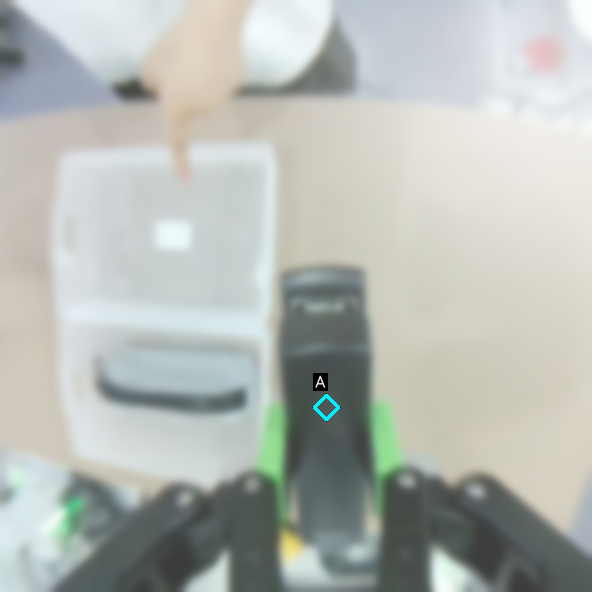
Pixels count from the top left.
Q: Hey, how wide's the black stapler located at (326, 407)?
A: about 0.024 meters
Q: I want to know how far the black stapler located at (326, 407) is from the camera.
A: about 0.123 meters
